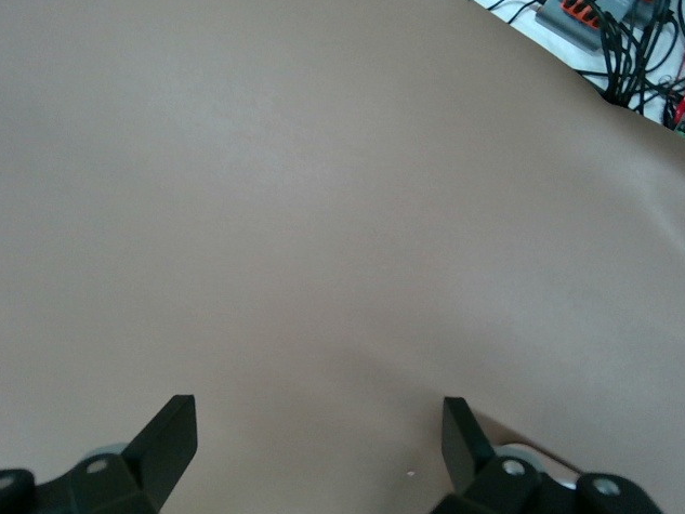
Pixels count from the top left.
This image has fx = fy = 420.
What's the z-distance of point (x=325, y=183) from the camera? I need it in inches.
Approximately 22.5 in.
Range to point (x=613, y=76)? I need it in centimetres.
Approximately 55.3 cm.
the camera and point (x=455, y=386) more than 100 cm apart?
No.
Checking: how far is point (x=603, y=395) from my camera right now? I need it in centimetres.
Approximately 59.1 cm.
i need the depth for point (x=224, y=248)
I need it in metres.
Approximately 0.579 m.
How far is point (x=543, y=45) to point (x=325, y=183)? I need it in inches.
Approximately 13.8 in.
